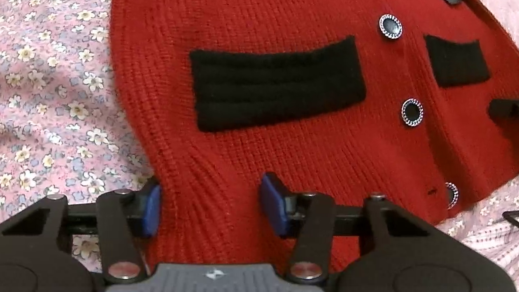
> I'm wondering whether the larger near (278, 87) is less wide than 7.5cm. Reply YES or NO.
YES
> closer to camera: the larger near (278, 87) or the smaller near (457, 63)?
larger
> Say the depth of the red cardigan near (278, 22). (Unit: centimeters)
19.7
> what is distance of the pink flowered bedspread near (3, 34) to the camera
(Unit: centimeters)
16.1
